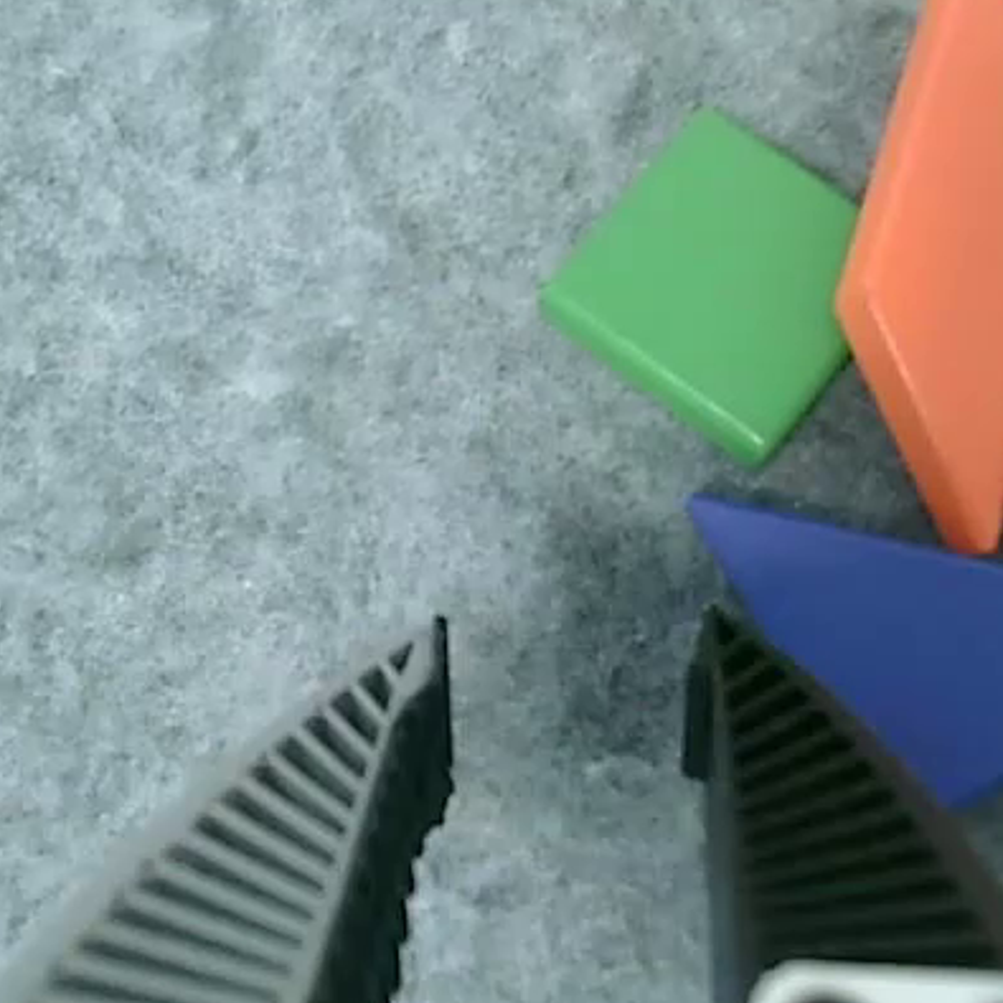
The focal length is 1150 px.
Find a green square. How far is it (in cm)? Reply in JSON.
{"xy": [702, 283], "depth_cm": 13.3}
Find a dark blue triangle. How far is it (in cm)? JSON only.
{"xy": [983, 653], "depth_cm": 12.1}
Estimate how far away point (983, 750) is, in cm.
12.0
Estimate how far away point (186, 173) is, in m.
0.165
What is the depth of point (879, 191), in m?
0.122
